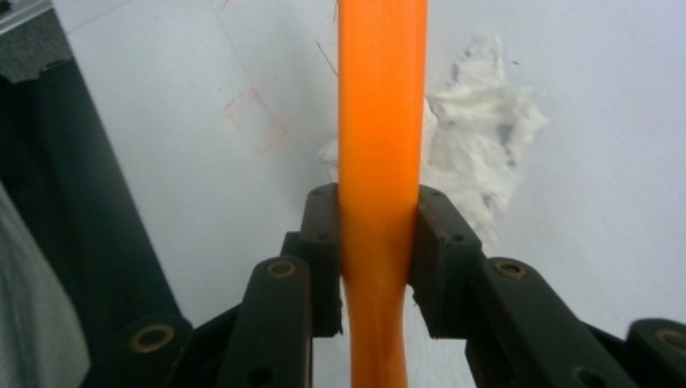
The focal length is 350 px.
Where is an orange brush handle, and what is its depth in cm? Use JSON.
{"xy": [382, 33], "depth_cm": 8.1}
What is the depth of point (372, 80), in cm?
8.4
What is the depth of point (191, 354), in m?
0.058
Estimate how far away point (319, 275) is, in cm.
7.9
